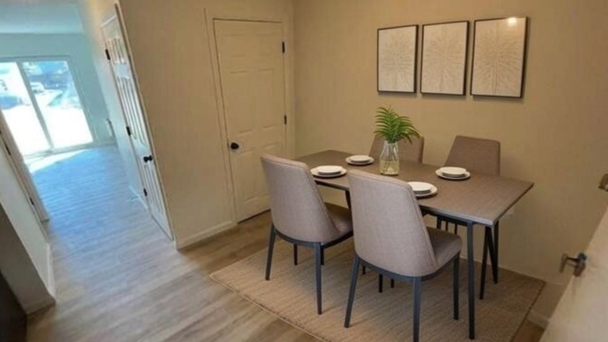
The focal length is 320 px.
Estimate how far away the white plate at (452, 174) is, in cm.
201.6
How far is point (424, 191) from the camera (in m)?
1.766
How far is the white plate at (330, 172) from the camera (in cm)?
217.8
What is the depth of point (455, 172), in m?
2.049
